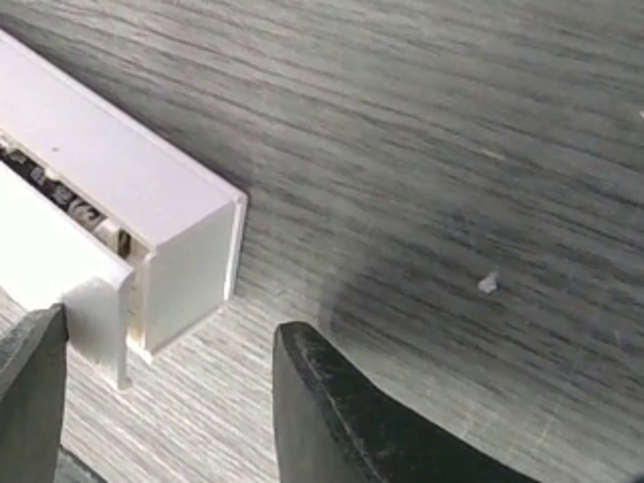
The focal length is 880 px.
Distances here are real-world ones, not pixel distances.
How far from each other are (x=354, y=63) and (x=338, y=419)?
5.1cm

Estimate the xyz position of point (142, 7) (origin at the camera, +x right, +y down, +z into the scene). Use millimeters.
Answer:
(-30, -39, 144)

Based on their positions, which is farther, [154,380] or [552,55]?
[154,380]

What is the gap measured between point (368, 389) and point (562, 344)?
2.9cm

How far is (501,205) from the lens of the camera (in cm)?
11.8

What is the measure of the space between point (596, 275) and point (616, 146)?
0.70 inches

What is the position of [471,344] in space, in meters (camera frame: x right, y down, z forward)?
(0.021, 0.015, 0.133)

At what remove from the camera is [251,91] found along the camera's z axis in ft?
0.451

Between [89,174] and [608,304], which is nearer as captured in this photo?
[608,304]

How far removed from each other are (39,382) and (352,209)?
53 millimetres

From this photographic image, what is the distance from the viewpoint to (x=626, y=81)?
0.101m

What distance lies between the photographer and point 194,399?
0.193 metres

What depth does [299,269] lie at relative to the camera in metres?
0.150

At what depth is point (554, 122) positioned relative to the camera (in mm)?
108

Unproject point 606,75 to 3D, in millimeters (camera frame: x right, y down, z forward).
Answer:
(31, -18, 102)

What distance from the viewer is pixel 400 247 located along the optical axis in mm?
133

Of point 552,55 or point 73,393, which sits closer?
point 552,55

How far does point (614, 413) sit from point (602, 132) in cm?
4.0

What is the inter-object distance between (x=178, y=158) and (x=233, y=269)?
23 millimetres

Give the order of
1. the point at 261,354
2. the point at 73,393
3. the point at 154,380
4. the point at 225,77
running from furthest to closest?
the point at 73,393, the point at 154,380, the point at 261,354, the point at 225,77

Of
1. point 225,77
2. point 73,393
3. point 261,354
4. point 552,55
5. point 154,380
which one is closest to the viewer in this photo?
point 552,55

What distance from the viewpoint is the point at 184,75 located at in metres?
0.146

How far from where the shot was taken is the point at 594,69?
0.336 ft
